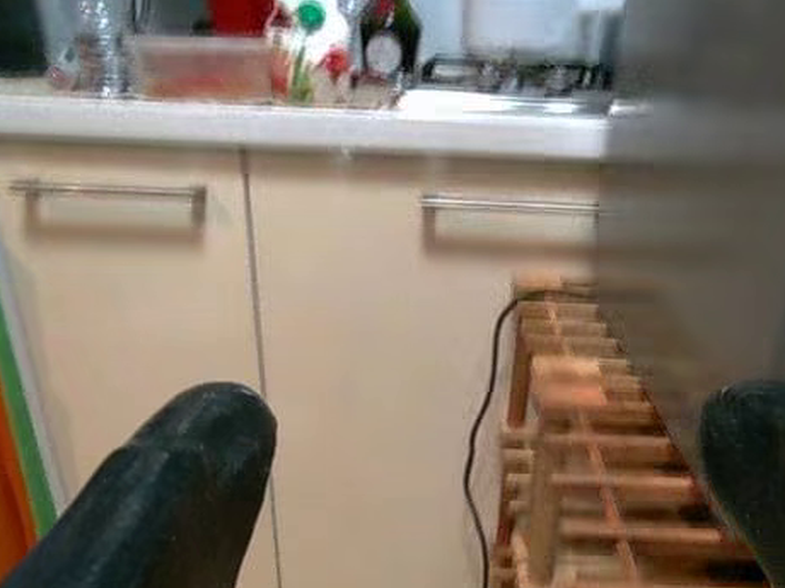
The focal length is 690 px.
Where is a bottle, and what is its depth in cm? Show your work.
Pixel: (391, 23)
Opposite edges: (362, 17), (417, 17)
Span in pixels = 417 - 362 = 55 px
Physical span ≈ 8.4 cm
Depth = focal length * physical span / span in pixels = 690 * 8.4 / 55 = 105.4 cm
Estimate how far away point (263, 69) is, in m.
0.722
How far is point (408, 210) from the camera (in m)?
0.727
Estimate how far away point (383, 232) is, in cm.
73.9
